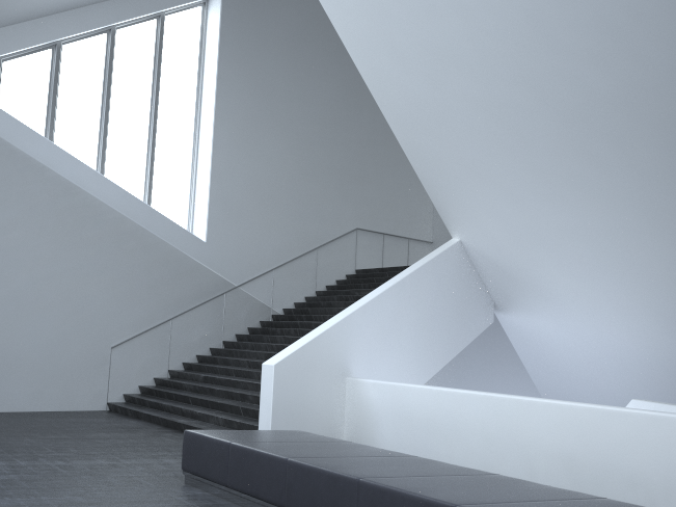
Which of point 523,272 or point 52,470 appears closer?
point 52,470

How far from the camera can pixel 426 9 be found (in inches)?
488

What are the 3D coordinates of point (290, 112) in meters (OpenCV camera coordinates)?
(-1.19, -3.51, 22.84)

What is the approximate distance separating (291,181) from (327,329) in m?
9.27

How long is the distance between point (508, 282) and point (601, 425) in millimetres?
7724

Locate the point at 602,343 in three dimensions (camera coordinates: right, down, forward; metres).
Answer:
(4.69, 1.59, 16.80)

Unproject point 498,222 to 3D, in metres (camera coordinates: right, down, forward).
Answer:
(2.75, -0.53, 16.01)

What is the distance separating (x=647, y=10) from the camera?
31.1 feet

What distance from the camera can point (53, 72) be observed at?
1843cm

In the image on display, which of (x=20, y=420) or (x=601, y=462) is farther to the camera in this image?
(x=20, y=420)

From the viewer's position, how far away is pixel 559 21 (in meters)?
10.6

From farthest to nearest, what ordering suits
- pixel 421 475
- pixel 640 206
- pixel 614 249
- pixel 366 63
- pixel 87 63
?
1. pixel 87 63
2. pixel 366 63
3. pixel 614 249
4. pixel 640 206
5. pixel 421 475

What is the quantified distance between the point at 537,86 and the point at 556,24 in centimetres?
136

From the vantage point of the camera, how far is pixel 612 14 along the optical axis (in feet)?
32.4

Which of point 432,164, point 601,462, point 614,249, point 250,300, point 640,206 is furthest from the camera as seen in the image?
point 250,300

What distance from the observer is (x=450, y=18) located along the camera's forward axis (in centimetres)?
1214

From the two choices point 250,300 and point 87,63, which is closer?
point 87,63

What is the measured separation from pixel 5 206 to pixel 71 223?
1.45 meters

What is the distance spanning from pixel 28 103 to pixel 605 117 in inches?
459

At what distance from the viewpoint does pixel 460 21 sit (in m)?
12.0

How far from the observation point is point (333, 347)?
1419 cm

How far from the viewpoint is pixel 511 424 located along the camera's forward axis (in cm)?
1132

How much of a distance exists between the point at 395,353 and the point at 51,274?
22.8ft
